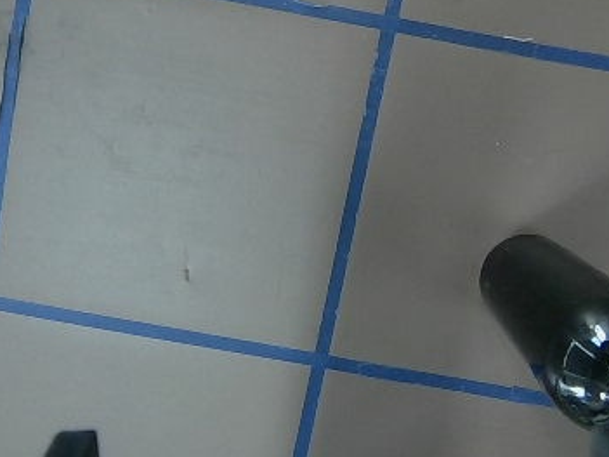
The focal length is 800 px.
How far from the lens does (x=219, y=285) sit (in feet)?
1.85

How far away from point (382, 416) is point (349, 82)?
239mm

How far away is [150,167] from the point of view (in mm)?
543

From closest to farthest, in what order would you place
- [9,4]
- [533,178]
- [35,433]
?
[9,4], [533,178], [35,433]

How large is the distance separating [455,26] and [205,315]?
0.26 meters

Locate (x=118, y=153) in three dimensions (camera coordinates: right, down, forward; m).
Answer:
(-0.126, -0.051, 0.540)

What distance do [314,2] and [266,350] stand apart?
0.24m

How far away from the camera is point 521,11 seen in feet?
1.72

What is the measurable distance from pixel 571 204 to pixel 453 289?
99 mm

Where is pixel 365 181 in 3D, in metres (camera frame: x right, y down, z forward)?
(0.041, -0.032, 0.549)

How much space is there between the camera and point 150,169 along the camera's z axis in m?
0.54

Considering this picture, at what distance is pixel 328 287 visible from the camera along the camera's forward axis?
0.57 meters

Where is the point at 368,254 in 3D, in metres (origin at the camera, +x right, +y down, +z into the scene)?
(0.044, 0.018, 0.561)

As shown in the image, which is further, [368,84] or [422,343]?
[422,343]

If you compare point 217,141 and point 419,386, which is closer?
point 217,141

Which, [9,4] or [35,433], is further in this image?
[35,433]

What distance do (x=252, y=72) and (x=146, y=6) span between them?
0.08m

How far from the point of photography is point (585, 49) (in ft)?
1.74

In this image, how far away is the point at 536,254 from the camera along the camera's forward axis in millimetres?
509

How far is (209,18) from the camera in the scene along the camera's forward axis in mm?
519

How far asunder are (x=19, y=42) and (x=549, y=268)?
14.39 inches

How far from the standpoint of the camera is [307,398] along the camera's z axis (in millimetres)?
586

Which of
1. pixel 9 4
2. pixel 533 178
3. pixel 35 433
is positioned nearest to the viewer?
pixel 9 4
